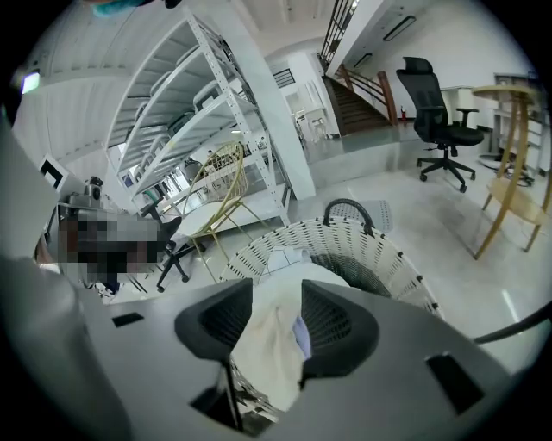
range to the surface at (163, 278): 1060 millimeters.
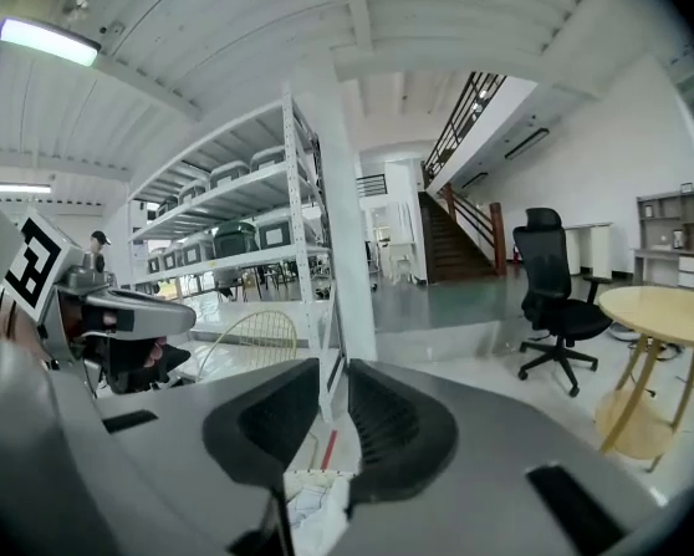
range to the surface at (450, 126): 3994 millimeters.
